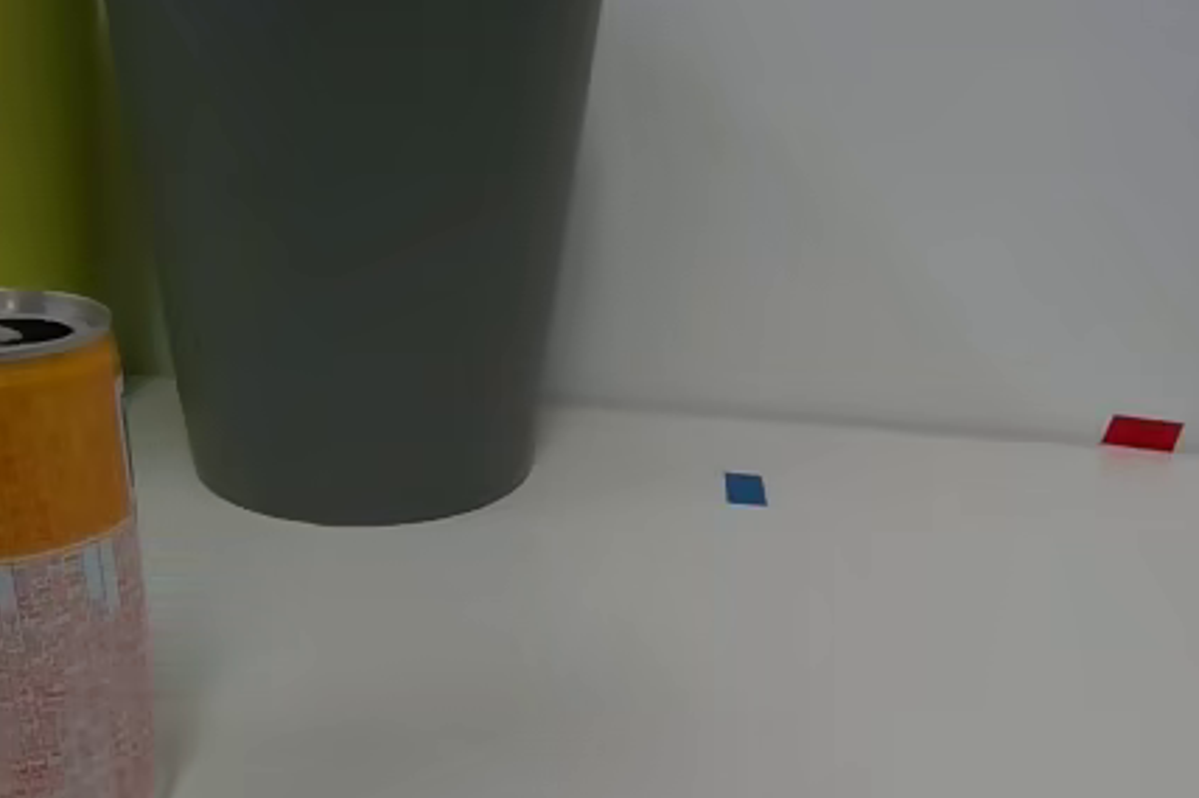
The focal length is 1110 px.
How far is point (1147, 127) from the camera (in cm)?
56.7
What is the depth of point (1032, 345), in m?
0.622
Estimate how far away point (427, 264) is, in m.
0.417
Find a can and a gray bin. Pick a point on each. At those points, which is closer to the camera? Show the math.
Can: at (65, 740), depth ~ 25.6 cm
Gray bin: at (354, 200), depth ~ 39.5 cm
Compare the depths: 25.6 < 39.5
Closer to the camera: can
